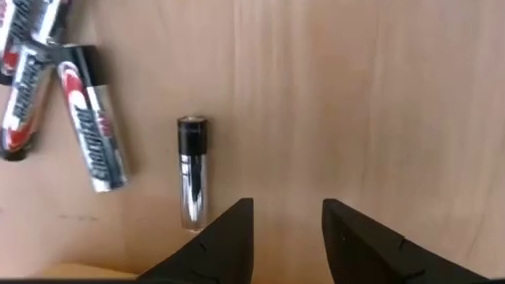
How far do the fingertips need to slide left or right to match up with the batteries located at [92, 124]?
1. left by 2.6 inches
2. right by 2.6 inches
1
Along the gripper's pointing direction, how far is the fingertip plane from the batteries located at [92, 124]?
0.2 inches.
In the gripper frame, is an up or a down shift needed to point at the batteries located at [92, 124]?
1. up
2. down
1
